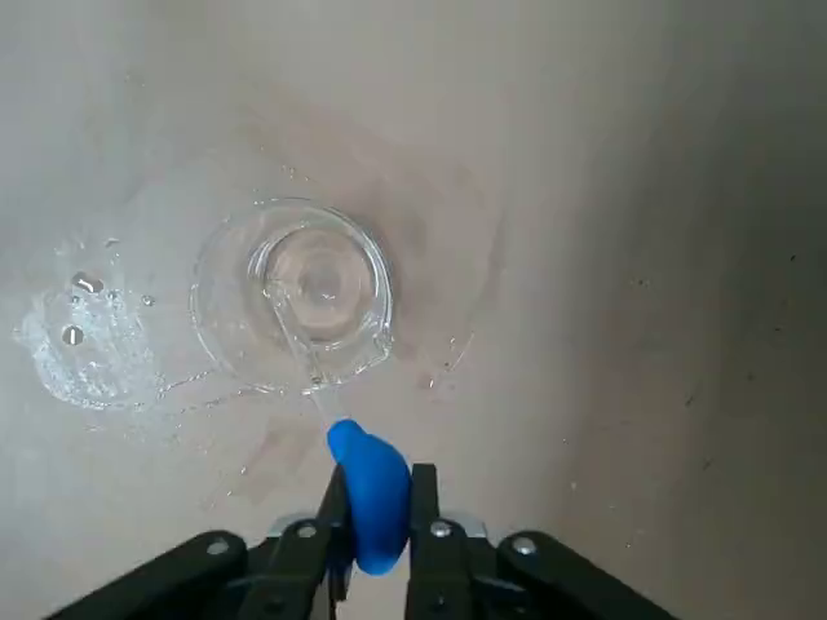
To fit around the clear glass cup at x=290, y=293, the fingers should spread 0.138 m.
